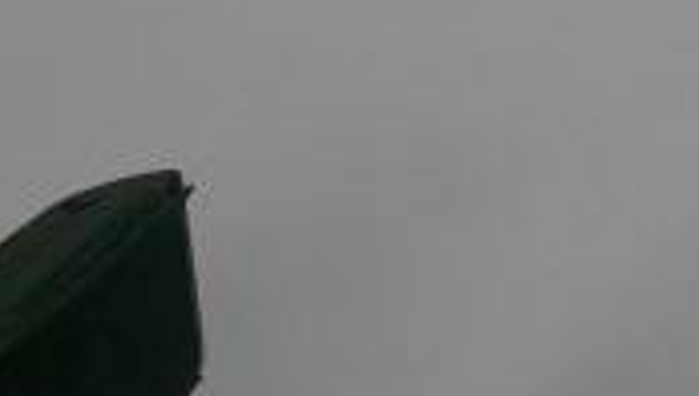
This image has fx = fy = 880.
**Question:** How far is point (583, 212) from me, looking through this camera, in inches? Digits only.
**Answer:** 7.8

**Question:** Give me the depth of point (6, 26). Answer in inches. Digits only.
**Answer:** 10.5

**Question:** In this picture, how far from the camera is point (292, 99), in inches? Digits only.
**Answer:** 9.2

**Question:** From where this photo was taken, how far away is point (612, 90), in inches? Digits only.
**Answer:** 8.8

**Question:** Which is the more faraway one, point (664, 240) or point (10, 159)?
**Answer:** point (10, 159)

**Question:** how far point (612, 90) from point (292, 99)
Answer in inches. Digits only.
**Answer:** 3.3

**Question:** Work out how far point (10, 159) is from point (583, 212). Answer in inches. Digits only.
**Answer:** 5.4

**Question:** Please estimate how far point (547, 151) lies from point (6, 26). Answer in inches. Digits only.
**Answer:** 6.2

